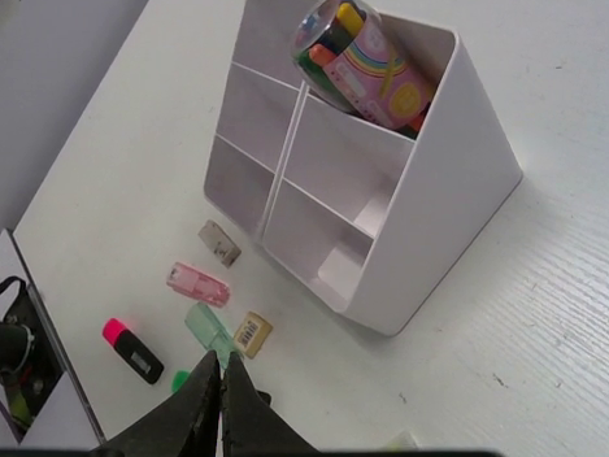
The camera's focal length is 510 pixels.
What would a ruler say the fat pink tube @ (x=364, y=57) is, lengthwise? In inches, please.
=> The longest visible dimension of the fat pink tube @ (x=364, y=57) is 3.2 in.
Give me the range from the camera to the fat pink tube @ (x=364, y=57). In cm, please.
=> In camera coordinates, the fat pink tube @ (x=364, y=57) has a depth of 26.2 cm.
